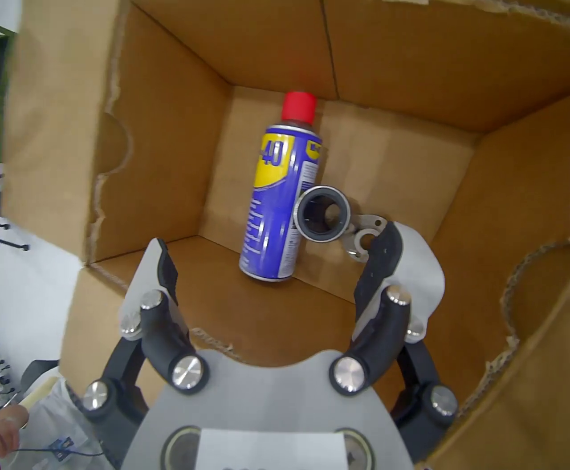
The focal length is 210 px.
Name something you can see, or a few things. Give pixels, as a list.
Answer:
- flanged metal ring (323, 214)

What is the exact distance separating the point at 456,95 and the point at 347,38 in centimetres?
9.7

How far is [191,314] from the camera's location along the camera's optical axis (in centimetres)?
16.4

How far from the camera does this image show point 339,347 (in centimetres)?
17.6

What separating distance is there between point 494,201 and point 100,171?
1.022ft

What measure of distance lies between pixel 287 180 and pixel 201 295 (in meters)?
0.132

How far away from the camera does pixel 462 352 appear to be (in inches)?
4.67

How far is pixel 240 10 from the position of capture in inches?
5.15

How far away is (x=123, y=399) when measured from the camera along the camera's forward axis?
0.198 ft

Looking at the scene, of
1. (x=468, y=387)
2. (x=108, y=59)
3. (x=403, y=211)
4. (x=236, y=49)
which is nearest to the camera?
(x=468, y=387)

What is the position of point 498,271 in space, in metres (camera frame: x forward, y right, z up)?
(0.118, 0.133, -0.027)

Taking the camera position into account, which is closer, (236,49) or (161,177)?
(236,49)

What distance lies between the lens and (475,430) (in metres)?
0.092

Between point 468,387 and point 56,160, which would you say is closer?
point 468,387

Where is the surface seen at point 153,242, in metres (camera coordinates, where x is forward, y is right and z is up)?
(0.111, -0.067, -0.008)

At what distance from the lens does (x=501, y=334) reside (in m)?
0.098

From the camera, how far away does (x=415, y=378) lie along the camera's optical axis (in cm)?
6.9

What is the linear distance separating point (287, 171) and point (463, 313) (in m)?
0.175
